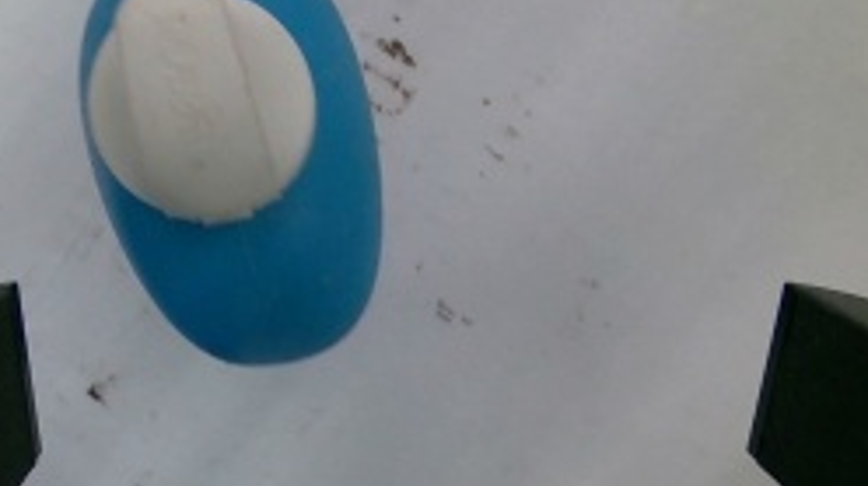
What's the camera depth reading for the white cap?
It's roughly 10 centimetres from the lens.
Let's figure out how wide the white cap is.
Just about 3 centimetres.
